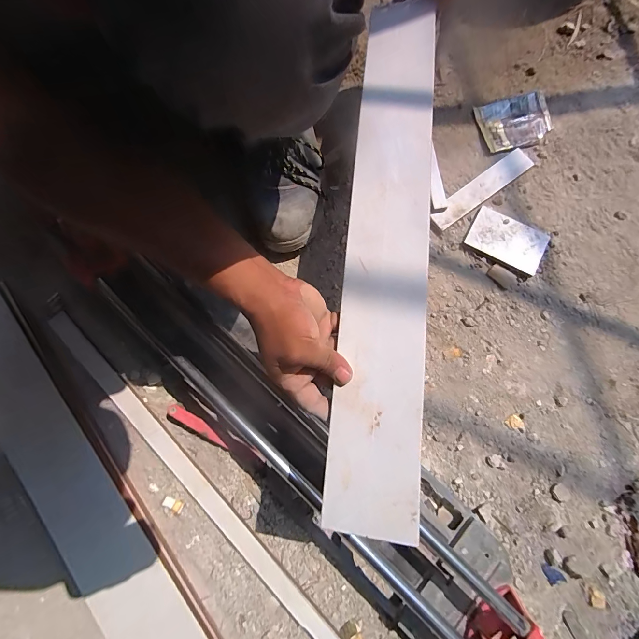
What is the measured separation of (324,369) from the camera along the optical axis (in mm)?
290

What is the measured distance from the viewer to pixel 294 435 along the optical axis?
437mm

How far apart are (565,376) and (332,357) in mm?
365

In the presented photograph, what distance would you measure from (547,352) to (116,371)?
0.61 metres

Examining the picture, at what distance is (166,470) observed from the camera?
1.565 ft

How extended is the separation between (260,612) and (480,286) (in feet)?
1.70

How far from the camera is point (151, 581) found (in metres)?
0.42

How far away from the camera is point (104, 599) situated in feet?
1.39

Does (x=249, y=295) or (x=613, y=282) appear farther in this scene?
(x=613, y=282)

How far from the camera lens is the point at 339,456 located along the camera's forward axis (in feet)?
0.95

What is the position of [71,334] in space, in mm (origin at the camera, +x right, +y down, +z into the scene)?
(-351, 19, 507)

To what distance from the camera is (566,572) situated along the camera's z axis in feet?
1.35

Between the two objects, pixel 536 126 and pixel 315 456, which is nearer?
pixel 315 456

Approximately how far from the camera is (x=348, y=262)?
0.33 meters

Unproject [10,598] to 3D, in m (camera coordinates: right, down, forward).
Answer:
(-0.392, 0.355, 0.479)

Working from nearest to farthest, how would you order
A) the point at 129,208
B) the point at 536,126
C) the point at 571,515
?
the point at 129,208, the point at 571,515, the point at 536,126

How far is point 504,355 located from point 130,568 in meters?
0.55

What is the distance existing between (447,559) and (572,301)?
1.238ft

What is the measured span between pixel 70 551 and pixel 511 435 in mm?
576

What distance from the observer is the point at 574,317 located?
0.45m

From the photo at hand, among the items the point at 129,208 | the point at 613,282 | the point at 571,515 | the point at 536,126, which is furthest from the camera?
the point at 536,126

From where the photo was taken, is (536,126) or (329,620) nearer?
(329,620)

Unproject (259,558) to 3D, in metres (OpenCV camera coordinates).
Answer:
(-0.071, 0.295, 0.438)
